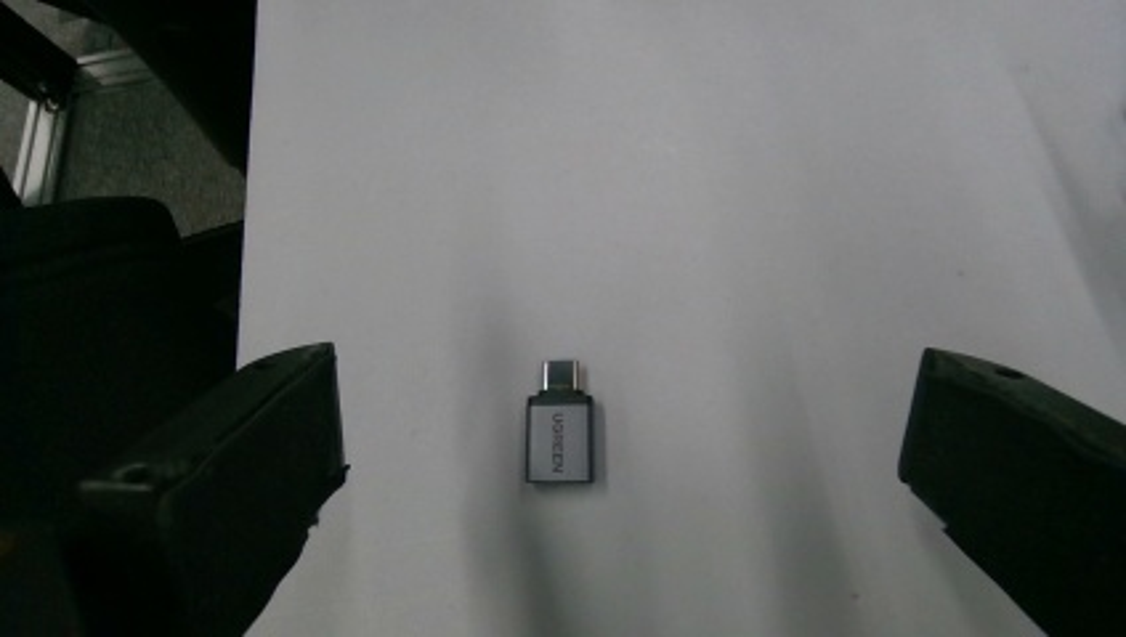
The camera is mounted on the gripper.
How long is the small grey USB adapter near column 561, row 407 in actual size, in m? 0.026 metres
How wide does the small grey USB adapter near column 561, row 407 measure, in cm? 1.4 centimetres
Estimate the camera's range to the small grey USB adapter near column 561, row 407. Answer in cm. 12.3 centimetres
